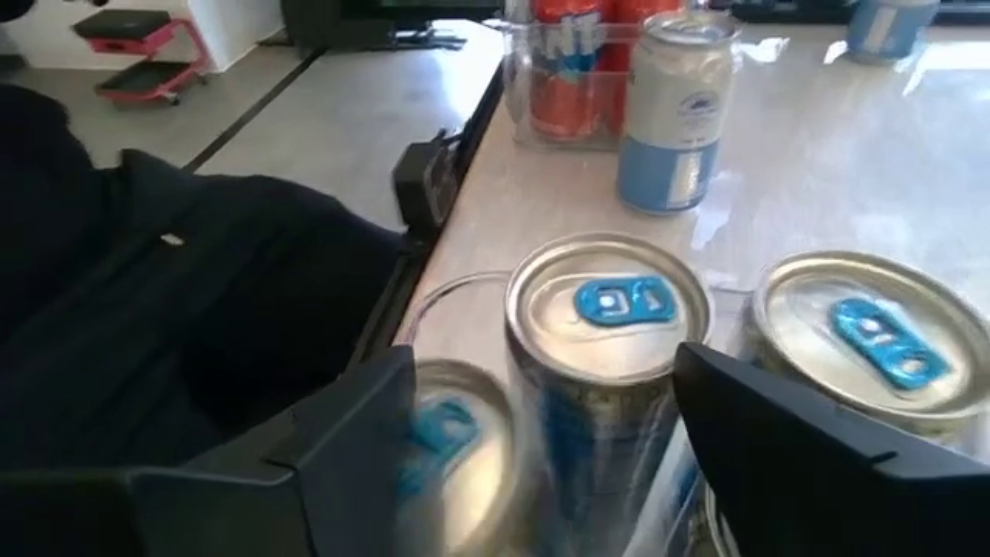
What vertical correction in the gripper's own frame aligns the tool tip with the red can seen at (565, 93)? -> It's 5.4 centimeters up in the gripper's frame.
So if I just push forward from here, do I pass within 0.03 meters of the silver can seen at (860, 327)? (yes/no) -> No.
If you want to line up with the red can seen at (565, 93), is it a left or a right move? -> Hmm, right.
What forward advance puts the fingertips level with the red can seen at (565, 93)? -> Approximately 31.7 centimeters.
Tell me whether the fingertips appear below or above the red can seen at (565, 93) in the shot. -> The fingertips appear below the red can seen at (565, 93) in the shot.
